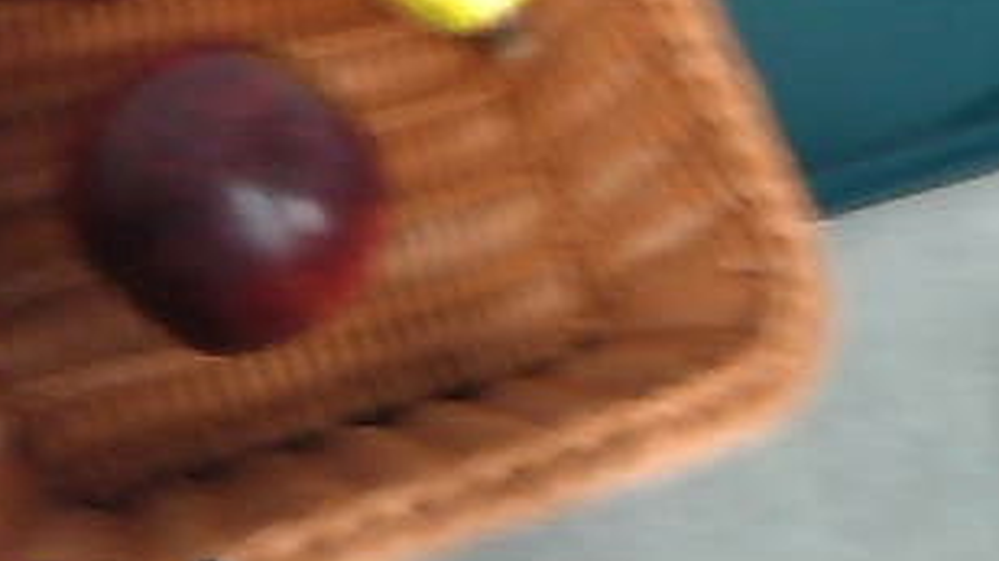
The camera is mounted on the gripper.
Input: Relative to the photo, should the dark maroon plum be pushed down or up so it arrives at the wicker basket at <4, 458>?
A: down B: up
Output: A
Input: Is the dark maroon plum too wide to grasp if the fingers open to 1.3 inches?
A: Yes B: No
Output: A
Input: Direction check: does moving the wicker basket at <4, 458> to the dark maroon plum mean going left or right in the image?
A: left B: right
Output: B
